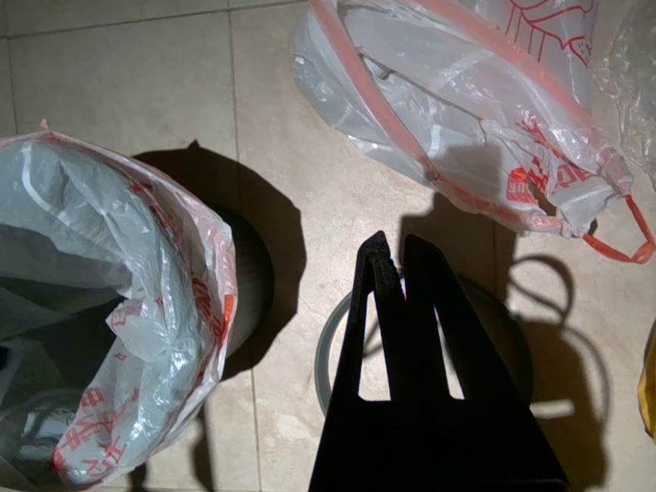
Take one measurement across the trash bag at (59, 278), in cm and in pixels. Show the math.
True span: about 24.8 cm
Edges: (59, 134), (59, 490)
Apparent span = 490 - 134 = 356 px
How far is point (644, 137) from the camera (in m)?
0.487
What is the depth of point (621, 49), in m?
0.465
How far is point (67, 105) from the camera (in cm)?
60.6
